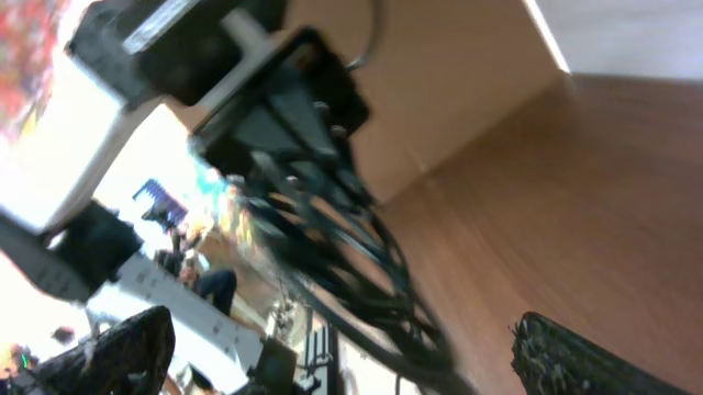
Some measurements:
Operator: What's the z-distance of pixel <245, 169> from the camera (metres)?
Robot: 0.207
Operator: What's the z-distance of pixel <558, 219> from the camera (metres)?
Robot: 0.534
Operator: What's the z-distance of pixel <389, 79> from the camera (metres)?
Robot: 0.847
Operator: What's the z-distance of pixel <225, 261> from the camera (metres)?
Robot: 2.541
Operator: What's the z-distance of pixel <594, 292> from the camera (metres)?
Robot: 0.414
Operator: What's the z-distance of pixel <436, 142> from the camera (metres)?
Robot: 0.912
